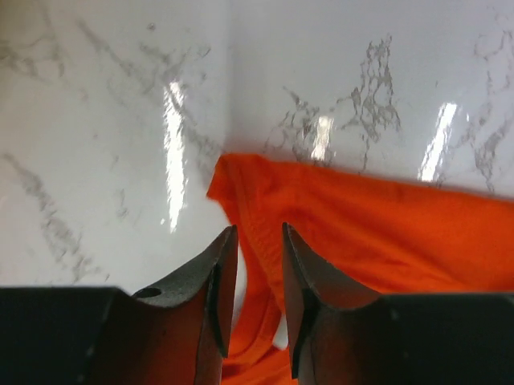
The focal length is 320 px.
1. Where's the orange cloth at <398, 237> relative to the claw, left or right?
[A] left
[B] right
B
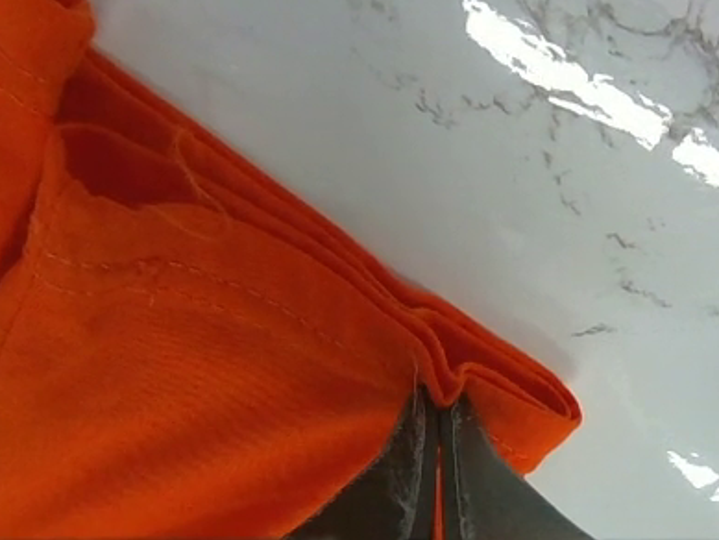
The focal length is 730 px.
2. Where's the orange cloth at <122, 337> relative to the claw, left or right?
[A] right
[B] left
B
